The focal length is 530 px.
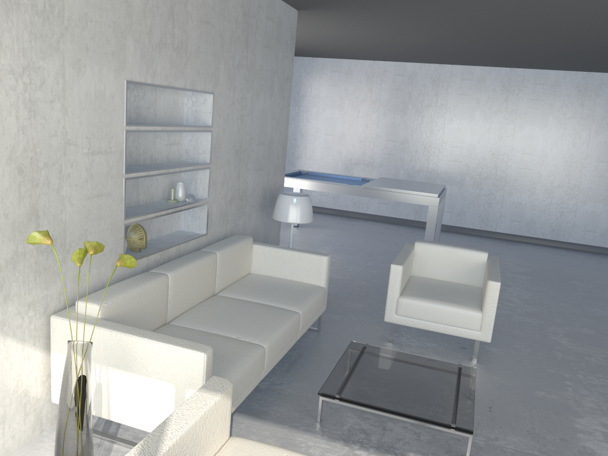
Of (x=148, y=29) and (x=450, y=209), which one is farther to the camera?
(x=450, y=209)

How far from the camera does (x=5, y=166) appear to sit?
2.09 m

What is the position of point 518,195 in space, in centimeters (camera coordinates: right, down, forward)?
(317, -48, 779)

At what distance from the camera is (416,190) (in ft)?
19.6

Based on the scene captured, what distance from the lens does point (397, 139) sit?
8.22 m

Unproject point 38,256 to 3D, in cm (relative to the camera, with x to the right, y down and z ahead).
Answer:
(-117, 13, 231)

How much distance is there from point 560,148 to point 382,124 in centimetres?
258

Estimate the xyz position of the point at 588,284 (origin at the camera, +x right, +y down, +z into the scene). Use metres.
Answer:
(3.19, 0.64, 5.92)

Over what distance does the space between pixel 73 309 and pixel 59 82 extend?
3.39ft

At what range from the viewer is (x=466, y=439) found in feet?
9.01

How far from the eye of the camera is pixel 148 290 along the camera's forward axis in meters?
2.74

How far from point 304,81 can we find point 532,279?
4.71 meters

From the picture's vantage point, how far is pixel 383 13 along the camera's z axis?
456 centimetres

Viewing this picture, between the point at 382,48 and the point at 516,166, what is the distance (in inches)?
107

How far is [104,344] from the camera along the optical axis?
7.59ft

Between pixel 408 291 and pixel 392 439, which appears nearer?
pixel 392 439

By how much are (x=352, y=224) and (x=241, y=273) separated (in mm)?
4527

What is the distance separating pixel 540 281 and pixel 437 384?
3.55 meters

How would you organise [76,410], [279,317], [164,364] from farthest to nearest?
[279,317] → [164,364] → [76,410]

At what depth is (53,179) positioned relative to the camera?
2.33 m

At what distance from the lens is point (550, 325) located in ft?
14.9

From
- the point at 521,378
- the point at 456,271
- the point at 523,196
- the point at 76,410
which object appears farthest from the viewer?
the point at 523,196
